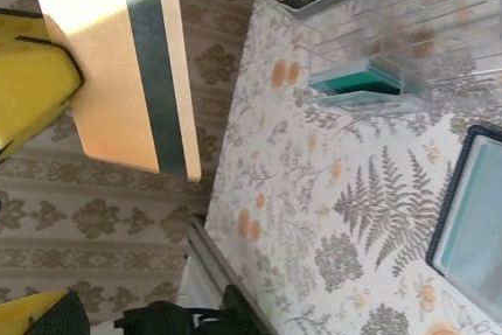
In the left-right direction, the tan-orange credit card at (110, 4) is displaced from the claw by 6 centimetres to the left.
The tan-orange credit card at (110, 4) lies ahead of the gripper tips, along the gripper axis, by 8 centimetres.
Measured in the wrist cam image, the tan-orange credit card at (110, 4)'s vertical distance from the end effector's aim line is 5 centimetres up.
